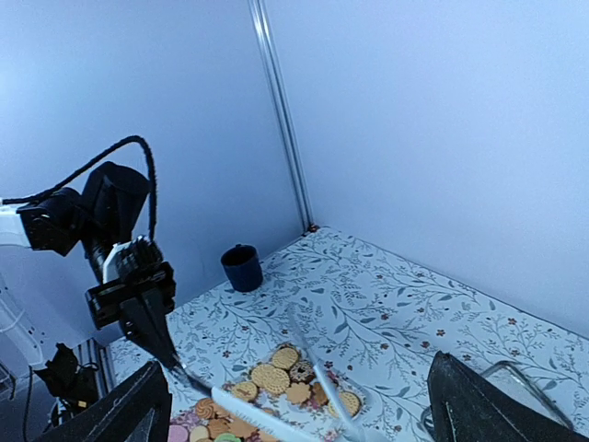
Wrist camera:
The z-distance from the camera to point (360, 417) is 40.4 centimetres.
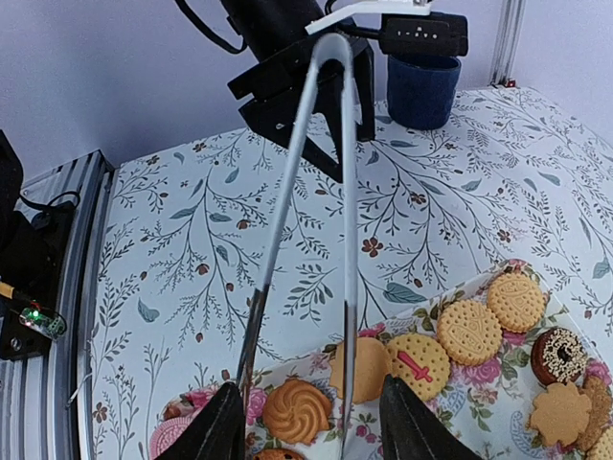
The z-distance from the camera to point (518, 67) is 48.6 centimetres.
